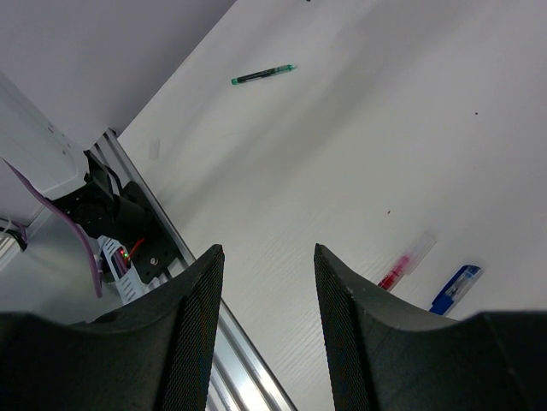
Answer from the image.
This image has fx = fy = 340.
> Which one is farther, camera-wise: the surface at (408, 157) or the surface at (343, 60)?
the surface at (343, 60)
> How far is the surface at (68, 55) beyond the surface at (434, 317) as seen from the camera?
53 cm
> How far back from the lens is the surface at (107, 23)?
61 cm
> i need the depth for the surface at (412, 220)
34 cm
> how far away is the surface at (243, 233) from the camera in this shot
43 cm
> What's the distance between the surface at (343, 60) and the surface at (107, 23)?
45 cm
